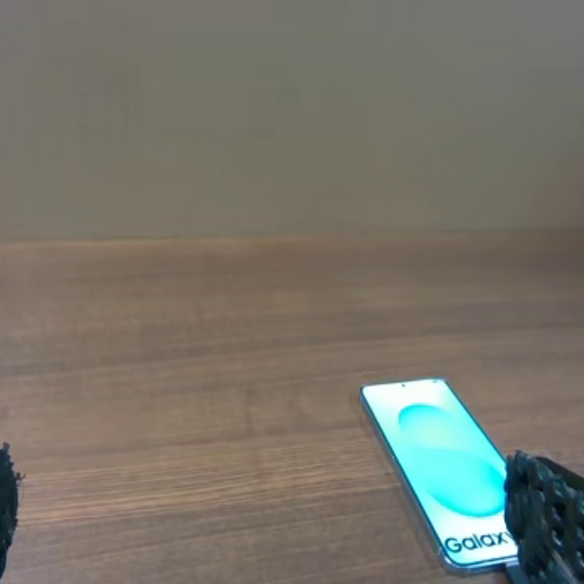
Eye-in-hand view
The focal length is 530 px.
1. If the hand keeps moving straight where it points, how far until the fingertips are level with the phone at column 450, row 459?
7 inches
2. Is the gripper more to the left than the phone at column 450, row 459 is? (Y/N)
Y
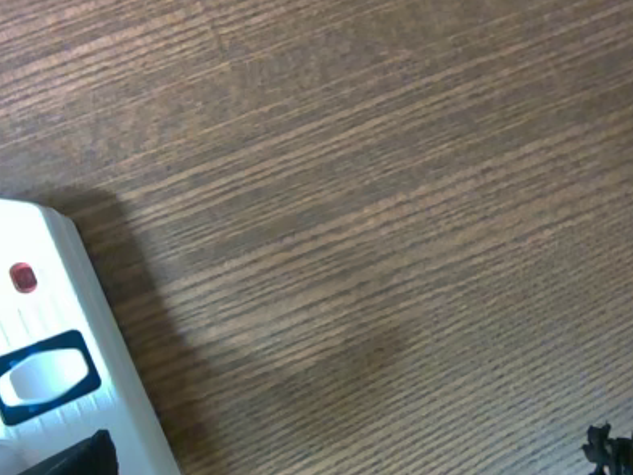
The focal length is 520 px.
3. If the hand keeps moving straight where it points, how far until the fingertips are level with the switch at column 49, row 372?
1 inch
4. Is the gripper more to the left than the small red light at column 21, row 272 is? (Y/N)
N
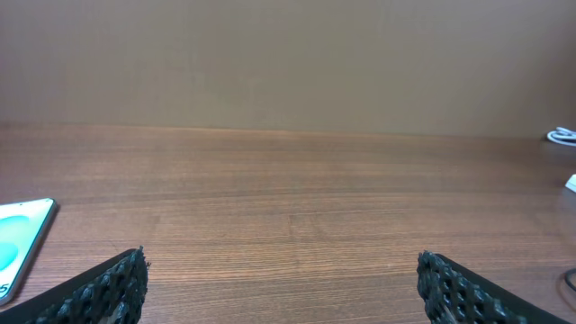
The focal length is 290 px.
5. If the hand keeps moving straight where it points, how far until the fingertips are level with the phone at column 27, row 216?
8 inches
6. Is the gripper more to the left than the phone at column 27, row 216 is? (Y/N)
N
